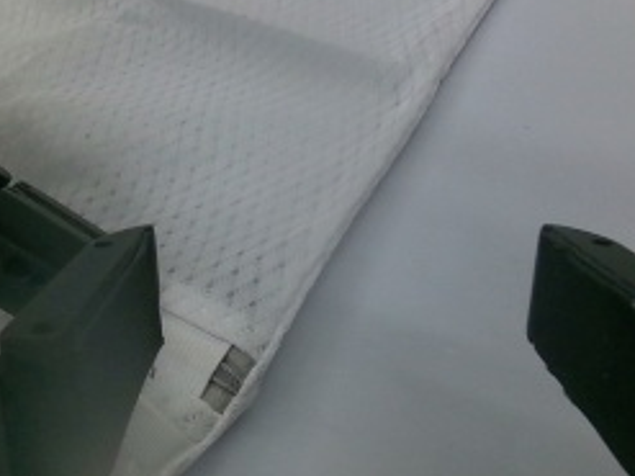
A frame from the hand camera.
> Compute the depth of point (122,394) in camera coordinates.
78 mm
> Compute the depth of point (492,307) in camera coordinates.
157 mm
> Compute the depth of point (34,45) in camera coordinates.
229 mm
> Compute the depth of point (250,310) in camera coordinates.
161 mm
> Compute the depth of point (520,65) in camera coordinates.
202 mm
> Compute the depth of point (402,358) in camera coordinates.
151 mm
